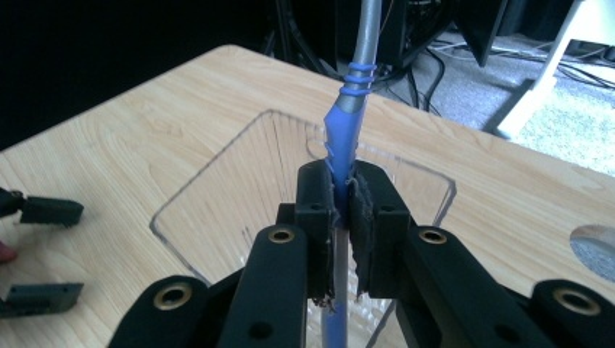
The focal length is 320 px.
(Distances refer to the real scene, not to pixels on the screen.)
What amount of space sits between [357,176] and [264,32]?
149.1 cm

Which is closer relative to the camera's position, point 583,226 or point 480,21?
point 583,226

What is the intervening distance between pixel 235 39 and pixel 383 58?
2.292 ft

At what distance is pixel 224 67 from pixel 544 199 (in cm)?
43.5

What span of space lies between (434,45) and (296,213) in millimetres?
1989

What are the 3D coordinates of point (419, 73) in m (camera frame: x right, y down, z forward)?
(0.570, -0.507, 1.588)

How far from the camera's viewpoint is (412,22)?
58.37 inches

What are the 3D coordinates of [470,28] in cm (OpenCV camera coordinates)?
(77.1, -68.5, 147.4)

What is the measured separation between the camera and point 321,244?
0.255 ft

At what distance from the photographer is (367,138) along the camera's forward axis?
0.33 meters

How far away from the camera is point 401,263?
0.08 m

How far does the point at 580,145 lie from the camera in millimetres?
1126

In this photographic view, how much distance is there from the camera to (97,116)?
1.360 ft

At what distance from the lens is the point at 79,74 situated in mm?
904

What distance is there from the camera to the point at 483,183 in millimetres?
277

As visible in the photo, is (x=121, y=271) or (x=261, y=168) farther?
(x=121, y=271)

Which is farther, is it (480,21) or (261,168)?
(480,21)
